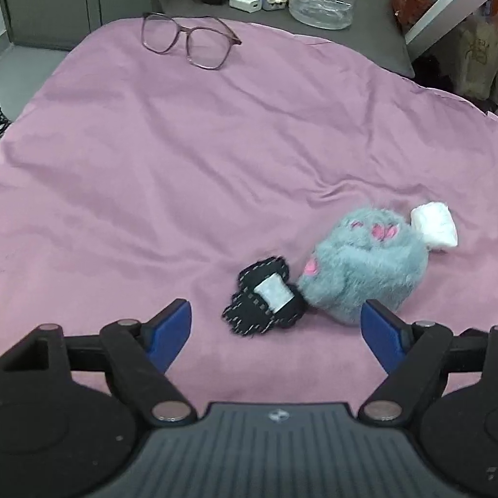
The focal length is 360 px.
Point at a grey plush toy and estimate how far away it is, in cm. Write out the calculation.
Pixel: (374, 255)
Edge pixels: (326, 237), (405, 299)
Span in the image = √((405 − 326)² + (299 − 237)²) = 100 px
Real span ≈ 7.4 cm
Depth = focal length × real span ÷ span in the image = 360 × 7.4 ÷ 100 = 26.6 cm
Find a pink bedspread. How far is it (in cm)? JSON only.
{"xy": [145, 177], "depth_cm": 31.4}
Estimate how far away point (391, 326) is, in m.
0.111
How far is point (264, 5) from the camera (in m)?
0.575
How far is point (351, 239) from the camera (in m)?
0.254
